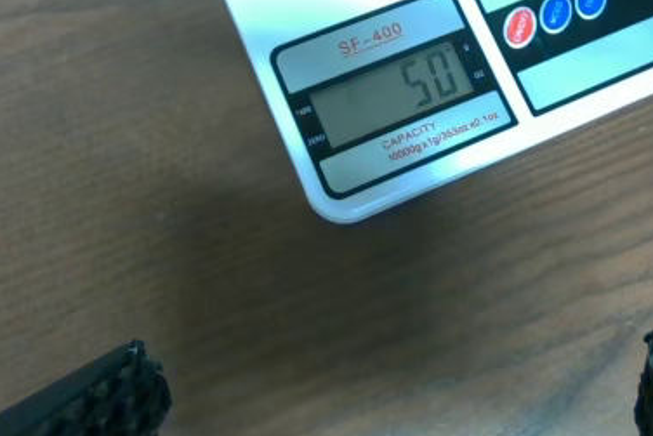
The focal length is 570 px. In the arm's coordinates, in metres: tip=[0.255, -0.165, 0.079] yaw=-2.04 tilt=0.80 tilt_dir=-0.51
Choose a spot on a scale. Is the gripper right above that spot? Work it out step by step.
Scale: pixel (462, 14)
Where the gripper would land: (387, 380)
Offset right in the picture ≈ 0.024 m
Offset up in the picture ≈ 0.120 m
Picture right, in the arm's axes = (cos(yaw), sin(yaw)) = (cos(-2.04), sin(-2.04)) = (-0.452, -0.892)
Picture up, in the arm's axes = (-sin(yaw), cos(yaw)) = (0.892, -0.452)
Move = offset right · picture right + offset up · picture up = 0.024 · (-0.452, -0.892) + 0.120 · (0.892, -0.452) = (0.096, -0.076) m
Target = tip + move = (0.255, -0.165) + (0.096, -0.076) = (0.351, -0.241) m
Length of the move = √(0.096² + (-0.076)²) = 0.122 m
Lined up (within 0.02 m)? 0.122 ≥ 0.02, so no
